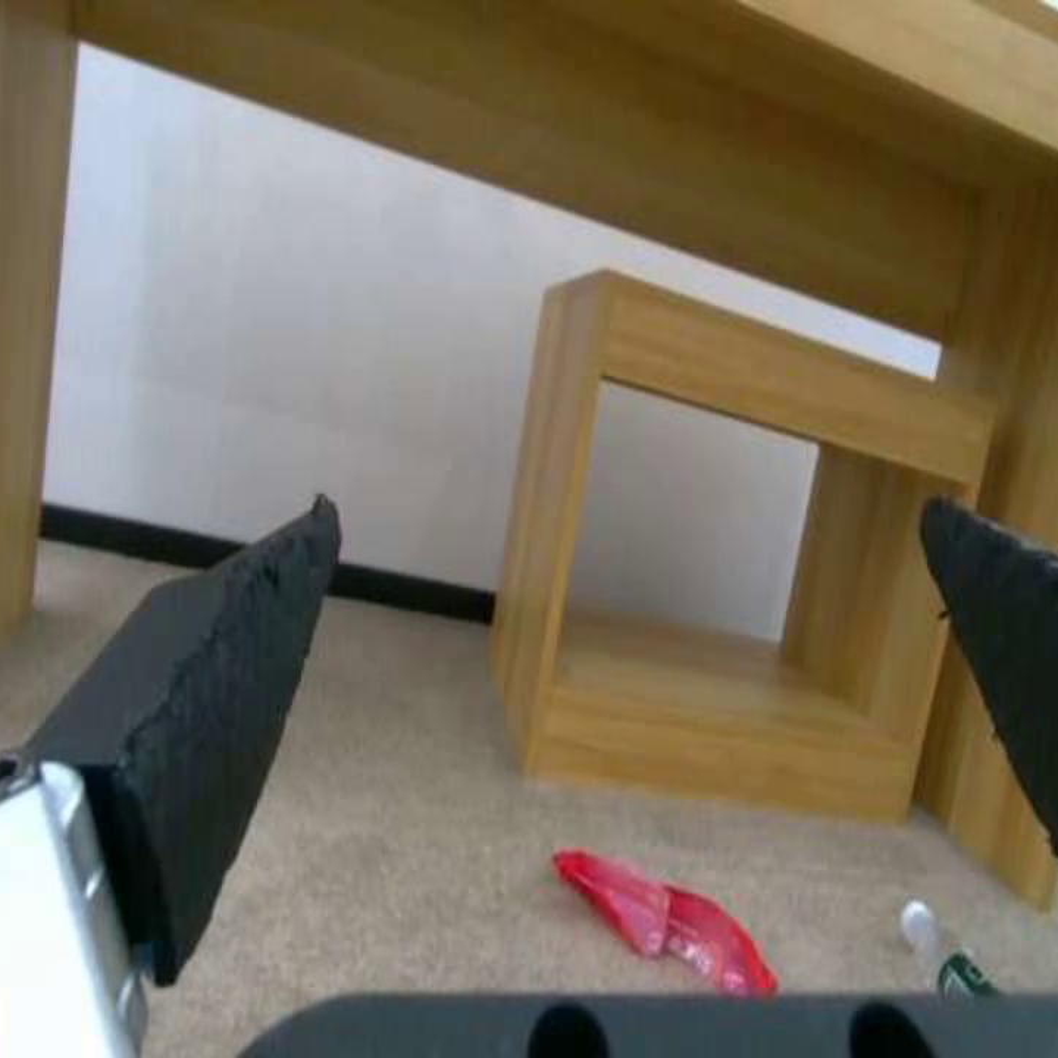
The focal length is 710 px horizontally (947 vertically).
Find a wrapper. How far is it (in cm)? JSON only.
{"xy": [672, 920], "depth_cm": 67.0}
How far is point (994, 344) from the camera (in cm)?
110.7
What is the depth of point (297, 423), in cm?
123.9
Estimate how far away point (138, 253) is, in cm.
114.8
